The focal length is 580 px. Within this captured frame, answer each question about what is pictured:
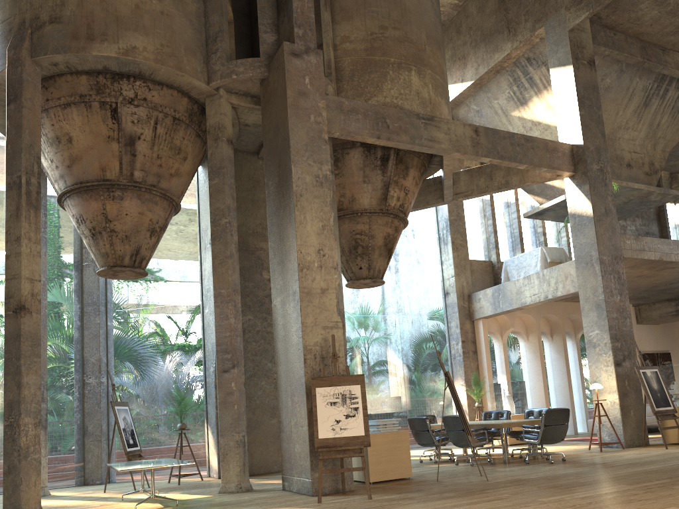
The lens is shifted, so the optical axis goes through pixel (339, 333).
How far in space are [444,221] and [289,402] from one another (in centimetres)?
969

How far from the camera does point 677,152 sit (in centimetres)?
1924

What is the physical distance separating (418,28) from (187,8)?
4.38m

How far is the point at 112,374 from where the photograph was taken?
37.7m

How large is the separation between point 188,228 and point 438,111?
137ft

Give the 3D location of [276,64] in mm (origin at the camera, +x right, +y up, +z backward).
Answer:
(-954, 4051, -8783)

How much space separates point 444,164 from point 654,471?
6.60 m

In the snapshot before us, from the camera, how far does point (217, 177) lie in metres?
9.33

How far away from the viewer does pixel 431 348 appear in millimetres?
57120

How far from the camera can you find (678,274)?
46.8ft

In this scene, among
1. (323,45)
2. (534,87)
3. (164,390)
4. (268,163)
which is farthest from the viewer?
(164,390)

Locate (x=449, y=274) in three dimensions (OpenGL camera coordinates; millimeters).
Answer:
(3045, 1616, -16072)

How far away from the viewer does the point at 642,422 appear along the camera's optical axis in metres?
11.5

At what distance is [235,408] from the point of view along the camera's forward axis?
8782 mm

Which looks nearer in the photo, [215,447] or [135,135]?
[135,135]

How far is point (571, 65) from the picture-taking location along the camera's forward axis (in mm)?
12345

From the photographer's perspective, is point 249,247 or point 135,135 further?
point 249,247

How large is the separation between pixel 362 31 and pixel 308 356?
6447 millimetres

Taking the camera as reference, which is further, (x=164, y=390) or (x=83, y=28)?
(x=164, y=390)

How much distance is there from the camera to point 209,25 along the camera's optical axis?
9.35 m

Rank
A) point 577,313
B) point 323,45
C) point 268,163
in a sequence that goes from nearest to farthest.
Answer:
1. point 268,163
2. point 323,45
3. point 577,313

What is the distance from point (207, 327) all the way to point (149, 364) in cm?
3133

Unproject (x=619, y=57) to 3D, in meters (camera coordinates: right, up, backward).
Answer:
(6.54, 6.45, -13.61)
